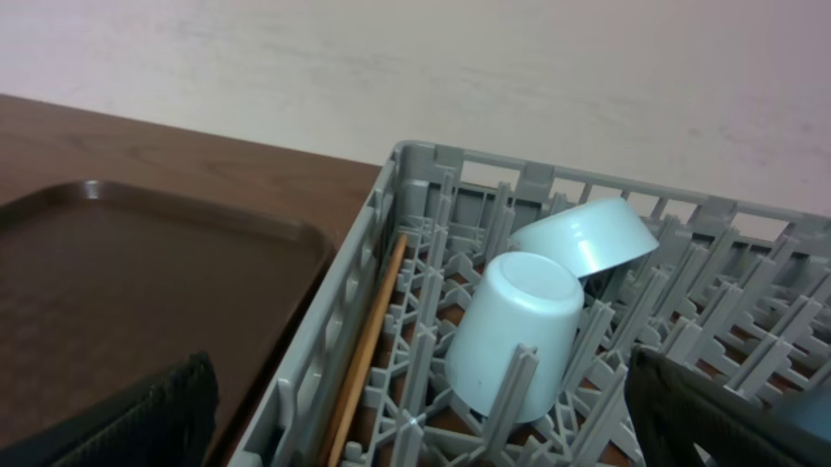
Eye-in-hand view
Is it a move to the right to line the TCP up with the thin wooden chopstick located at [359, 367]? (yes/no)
no
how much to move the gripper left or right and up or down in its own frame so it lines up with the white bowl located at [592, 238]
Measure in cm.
12.7 centimeters to the right; 5.7 centimeters down
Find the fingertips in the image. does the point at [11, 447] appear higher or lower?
lower
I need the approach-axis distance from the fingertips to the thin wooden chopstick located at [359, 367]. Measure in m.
0.142 meters
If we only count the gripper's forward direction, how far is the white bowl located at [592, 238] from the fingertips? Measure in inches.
7.8 inches
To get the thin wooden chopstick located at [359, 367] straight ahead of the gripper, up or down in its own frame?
down
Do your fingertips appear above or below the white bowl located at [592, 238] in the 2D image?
below
